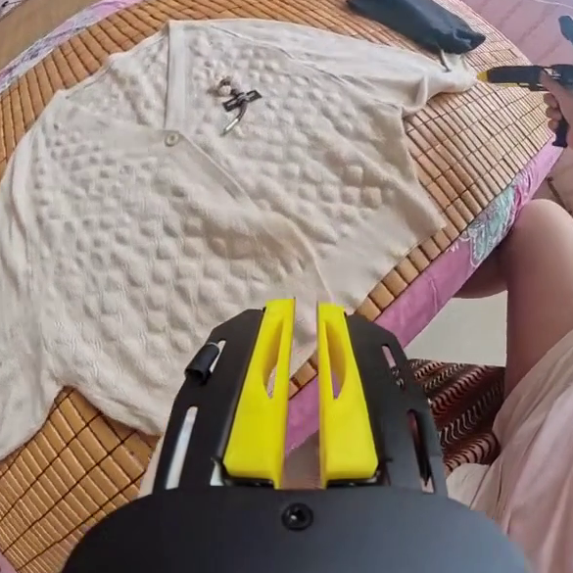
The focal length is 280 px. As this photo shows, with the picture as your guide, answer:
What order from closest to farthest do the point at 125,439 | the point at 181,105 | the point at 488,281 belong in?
the point at 125,439, the point at 181,105, the point at 488,281

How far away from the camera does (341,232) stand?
0.978 feet

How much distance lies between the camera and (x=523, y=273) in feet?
1.173

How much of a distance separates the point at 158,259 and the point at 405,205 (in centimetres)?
28.8

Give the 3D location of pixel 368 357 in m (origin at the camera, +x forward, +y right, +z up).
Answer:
(0.089, 0.028, -0.024)

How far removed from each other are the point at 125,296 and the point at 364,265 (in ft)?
0.857

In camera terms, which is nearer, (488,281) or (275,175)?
(275,175)

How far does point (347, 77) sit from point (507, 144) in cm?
33.5

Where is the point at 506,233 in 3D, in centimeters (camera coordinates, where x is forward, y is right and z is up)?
(39.1, 39.3, 10.1)

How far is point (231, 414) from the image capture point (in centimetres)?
7.1

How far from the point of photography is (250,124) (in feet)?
1.041

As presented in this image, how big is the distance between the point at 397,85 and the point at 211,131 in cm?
31.7

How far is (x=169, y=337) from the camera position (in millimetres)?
264

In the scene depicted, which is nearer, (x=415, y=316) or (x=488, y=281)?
(x=415, y=316)

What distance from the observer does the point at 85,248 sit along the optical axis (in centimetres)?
27.3

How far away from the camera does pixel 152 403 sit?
24.8cm

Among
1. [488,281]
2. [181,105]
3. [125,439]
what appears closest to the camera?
[125,439]

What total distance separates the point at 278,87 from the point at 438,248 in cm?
31.2

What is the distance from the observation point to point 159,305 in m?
0.269

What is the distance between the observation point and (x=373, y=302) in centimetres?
29.9

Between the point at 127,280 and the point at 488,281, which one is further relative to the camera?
the point at 488,281

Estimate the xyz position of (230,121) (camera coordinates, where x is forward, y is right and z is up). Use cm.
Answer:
(31.6, -7.4, 21.0)

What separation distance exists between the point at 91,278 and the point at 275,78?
35.8cm
